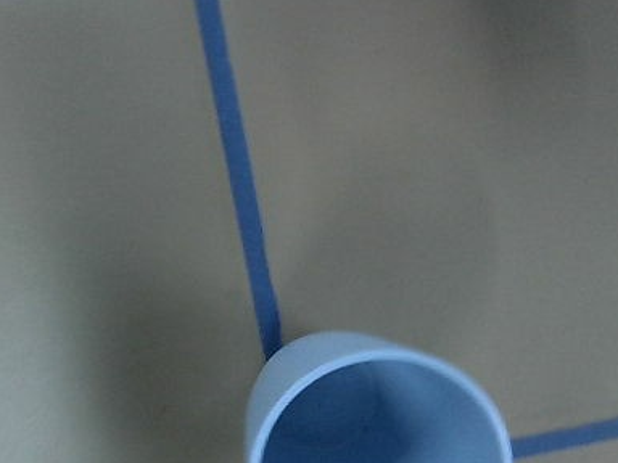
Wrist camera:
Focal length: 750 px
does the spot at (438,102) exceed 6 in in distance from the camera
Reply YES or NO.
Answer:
YES
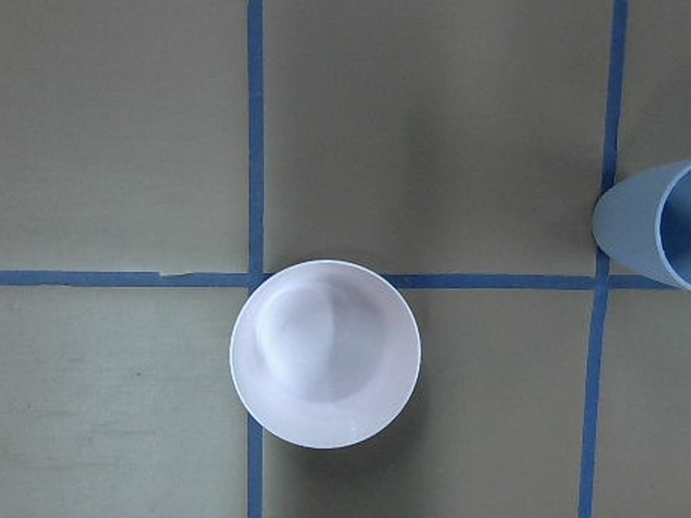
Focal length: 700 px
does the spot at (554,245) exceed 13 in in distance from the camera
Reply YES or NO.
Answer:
YES
